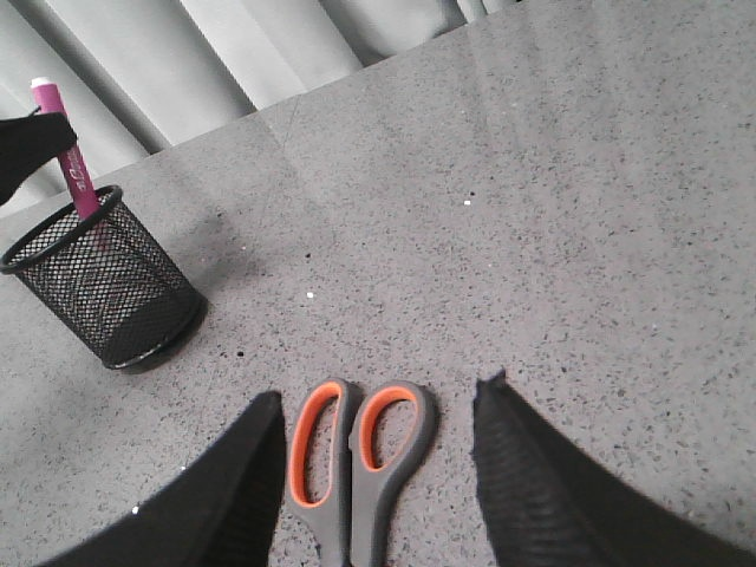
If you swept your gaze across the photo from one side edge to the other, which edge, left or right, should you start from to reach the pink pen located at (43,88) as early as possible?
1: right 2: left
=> 2
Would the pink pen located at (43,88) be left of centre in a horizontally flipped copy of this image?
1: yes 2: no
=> 2
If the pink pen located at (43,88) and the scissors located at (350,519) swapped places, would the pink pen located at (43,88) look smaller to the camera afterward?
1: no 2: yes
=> 1
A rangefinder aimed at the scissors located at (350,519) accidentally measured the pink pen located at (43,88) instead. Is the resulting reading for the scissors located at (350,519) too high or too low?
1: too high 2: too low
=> 1
